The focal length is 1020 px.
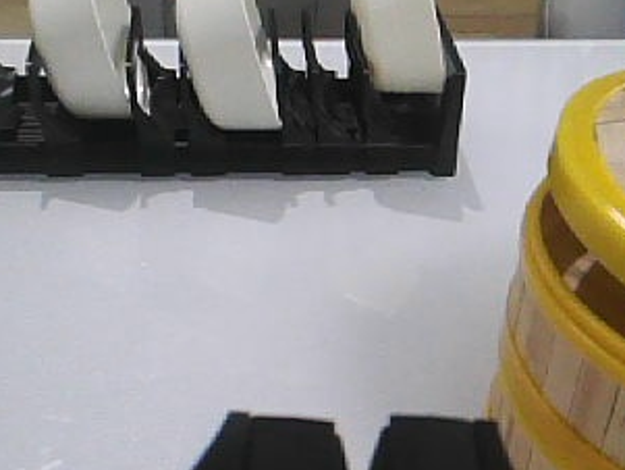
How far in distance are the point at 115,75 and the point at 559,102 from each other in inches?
13.92

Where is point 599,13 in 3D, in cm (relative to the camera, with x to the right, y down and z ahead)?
(28.1, -21.7, 99.6)

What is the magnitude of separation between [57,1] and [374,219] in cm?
24.4

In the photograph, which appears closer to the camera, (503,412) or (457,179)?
(503,412)

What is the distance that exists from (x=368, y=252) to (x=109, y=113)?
0.200 metres

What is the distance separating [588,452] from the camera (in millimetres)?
391

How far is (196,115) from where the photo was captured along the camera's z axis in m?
0.697

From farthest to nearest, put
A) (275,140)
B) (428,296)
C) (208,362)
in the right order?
1. (275,140)
2. (428,296)
3. (208,362)

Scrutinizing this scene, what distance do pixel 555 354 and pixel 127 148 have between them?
1.236ft

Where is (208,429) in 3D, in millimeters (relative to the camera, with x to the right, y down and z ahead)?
(-51, 95, 499)

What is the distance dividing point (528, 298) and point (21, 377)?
0.882 feet

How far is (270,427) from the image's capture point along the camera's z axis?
4.19 inches

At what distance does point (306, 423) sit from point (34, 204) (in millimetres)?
583

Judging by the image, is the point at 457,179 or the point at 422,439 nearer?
the point at 422,439

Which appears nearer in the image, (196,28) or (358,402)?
(358,402)

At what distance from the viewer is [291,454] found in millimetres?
102

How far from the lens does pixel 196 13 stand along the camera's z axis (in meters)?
0.655

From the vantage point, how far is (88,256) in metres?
0.619

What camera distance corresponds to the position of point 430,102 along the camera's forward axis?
70.2 centimetres

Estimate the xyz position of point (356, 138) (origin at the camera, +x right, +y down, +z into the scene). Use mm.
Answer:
(30, -67, 709)

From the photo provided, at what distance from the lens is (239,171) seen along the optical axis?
2.293 ft

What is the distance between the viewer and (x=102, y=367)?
21.13 inches

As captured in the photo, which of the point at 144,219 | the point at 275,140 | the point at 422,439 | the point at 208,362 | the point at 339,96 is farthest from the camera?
the point at 339,96
